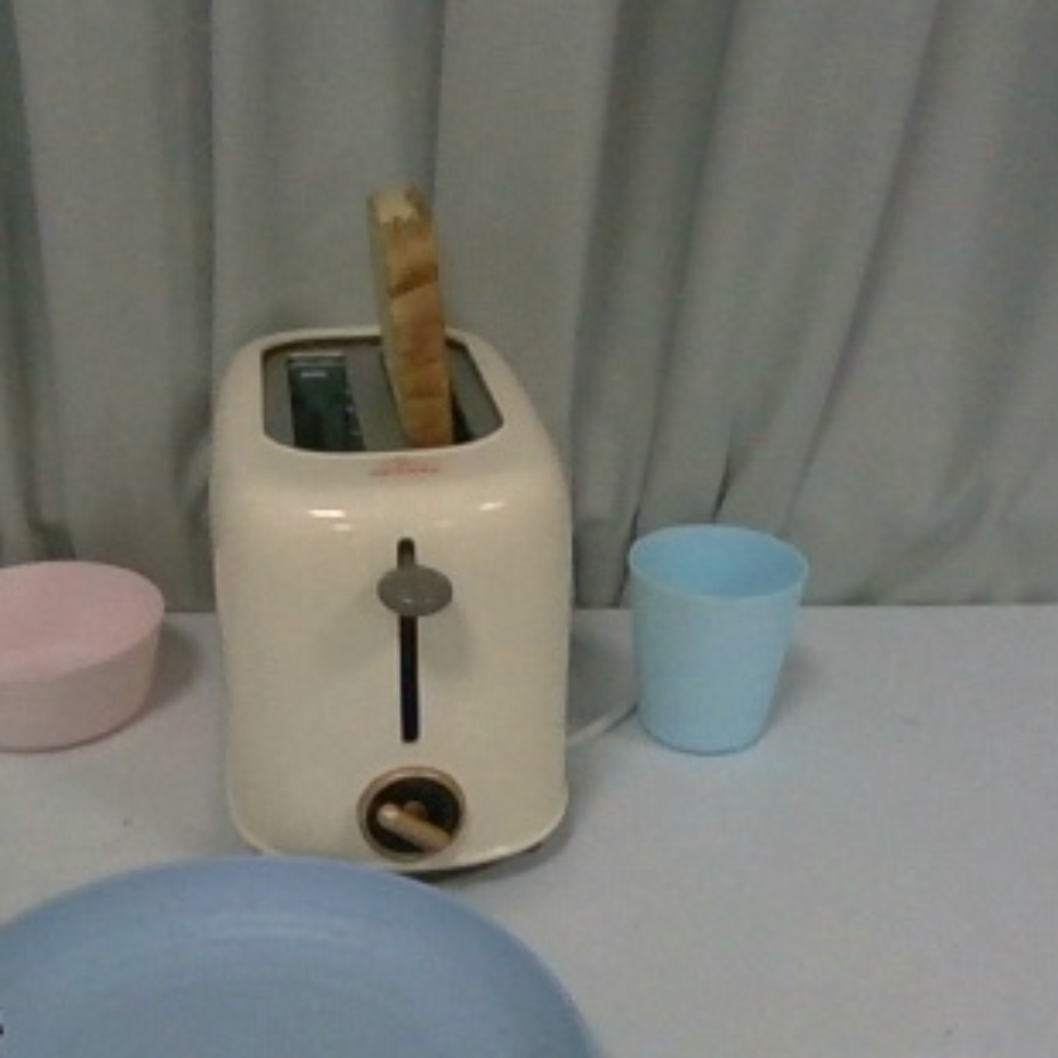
[request] What is the larger object in real life, the blue cup or the cream toaster?
[reply] The cream toaster
[request] Going by the photo, to move the cream toaster to where the blue cup is, would you go right or left?
[reply] Right
